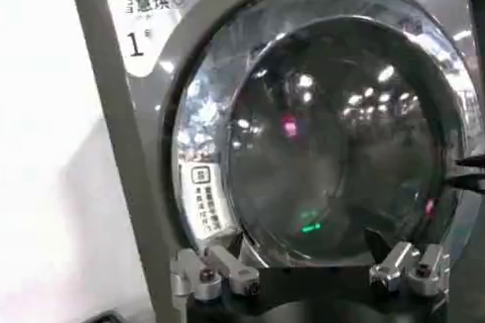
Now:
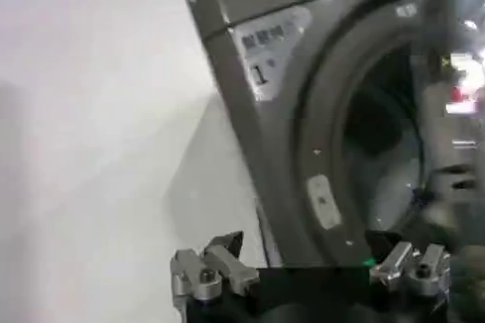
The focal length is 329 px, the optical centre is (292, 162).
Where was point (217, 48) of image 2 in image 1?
[88, 6]
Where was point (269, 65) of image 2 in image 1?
[146, 36]
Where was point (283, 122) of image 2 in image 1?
[155, 103]
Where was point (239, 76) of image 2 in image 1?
[111, 43]
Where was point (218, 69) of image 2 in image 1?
[87, 32]
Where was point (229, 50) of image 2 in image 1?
[103, 10]
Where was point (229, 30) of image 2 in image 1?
out of view
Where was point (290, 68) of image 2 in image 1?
[171, 45]
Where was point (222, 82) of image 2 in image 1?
[91, 47]
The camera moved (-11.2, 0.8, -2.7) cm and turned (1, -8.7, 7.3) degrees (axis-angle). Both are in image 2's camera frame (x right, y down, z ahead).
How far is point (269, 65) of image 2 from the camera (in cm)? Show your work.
Same point in image 1: (146, 36)
Lens distortion: small
Without the rotation = (146, 36) rotated by (-1, 8.7, -7.3) degrees = (190, 65)
Disparity in x = 190 - 269 = -79 px
Pixels from centre = 190 - 292 = -102 px
Depth = (focal length · move right - pixels from centre · move ahead) / disparity = (329 · (-11.2) - (-102) · (-2.7)) / (-79) = (-3684.8 - 275.4) / (-79) = -3960.2 / (-79) = 50.1 cm
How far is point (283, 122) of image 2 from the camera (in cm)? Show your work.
Same point in image 1: (155, 103)
Lens distortion: small
Without the rotation = (155, 103) rotated by (-1, 8.7, -7.3) degrees = (205, 126)
Disparity in x = 205 - 283 = -78 px
Pixels from centre = 205 - 292 = -87 px
Depth = (focal length · move right - pixels from centre · move ahead) / disparity = (329 · (-11.2) - (-87) · (-2.7)) / (-78) = (-3684.8 - 234.9) / (-78) = -3919.7 / (-78) = 50.3 cm
